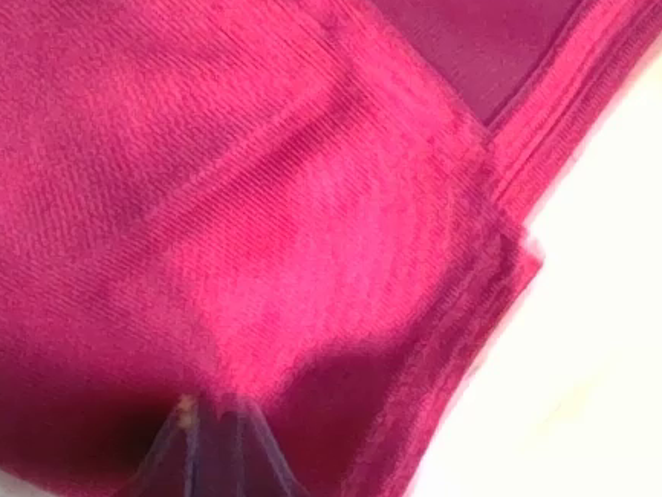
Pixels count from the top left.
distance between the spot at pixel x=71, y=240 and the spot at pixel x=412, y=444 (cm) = 8.0
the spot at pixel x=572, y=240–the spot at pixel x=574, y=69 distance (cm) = 3.2
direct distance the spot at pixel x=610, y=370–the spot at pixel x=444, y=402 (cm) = 4.5
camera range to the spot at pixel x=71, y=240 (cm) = 13.3
